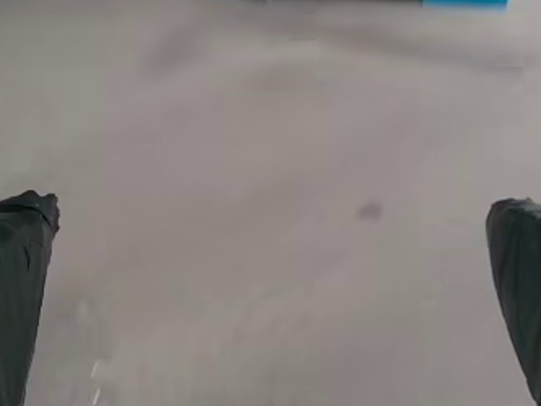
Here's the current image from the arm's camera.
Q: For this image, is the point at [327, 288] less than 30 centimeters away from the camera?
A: yes
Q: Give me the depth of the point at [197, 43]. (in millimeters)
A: 293 millimeters
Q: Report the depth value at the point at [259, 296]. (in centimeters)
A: 22.4 centimeters
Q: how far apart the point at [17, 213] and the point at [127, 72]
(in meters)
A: 0.205 meters
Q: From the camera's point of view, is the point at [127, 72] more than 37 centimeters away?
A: no
